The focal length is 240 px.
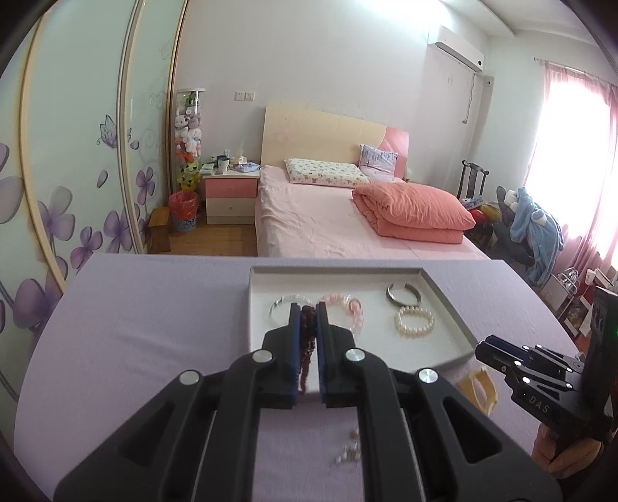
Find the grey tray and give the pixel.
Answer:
(456, 320)

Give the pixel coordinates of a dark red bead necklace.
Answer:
(306, 340)

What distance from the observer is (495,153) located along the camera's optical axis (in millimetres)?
2025

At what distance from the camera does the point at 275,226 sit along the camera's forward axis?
3.962 ft

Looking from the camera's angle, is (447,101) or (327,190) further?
(447,101)

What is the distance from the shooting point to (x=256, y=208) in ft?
5.865

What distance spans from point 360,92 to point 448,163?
58.20 inches

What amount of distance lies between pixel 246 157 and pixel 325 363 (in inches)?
87.71

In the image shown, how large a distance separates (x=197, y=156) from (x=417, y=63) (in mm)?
2440

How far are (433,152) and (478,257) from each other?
169.4cm

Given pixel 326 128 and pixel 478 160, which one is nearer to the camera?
pixel 326 128

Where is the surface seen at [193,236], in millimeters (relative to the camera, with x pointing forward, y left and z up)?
(1754, 928, 125)

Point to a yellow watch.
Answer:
(477, 388)

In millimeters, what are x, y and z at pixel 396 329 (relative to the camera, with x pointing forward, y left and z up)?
(335, -135, -121)

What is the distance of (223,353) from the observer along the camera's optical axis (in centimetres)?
26.5

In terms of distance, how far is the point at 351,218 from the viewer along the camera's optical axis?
4.625ft

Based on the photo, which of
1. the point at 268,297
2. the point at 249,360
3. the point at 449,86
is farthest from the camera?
the point at 449,86

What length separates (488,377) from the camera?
9.17 inches

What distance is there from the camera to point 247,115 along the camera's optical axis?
181.3cm

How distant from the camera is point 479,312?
1.279 feet
